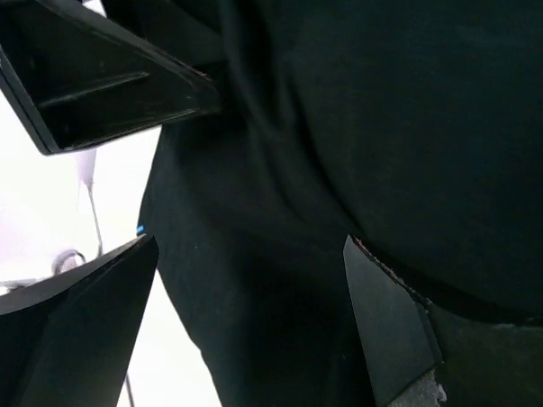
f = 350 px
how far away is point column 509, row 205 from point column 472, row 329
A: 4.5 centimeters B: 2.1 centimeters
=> A
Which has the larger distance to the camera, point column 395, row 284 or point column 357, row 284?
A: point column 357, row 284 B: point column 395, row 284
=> A
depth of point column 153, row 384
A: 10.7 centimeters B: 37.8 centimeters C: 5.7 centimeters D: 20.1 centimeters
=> B
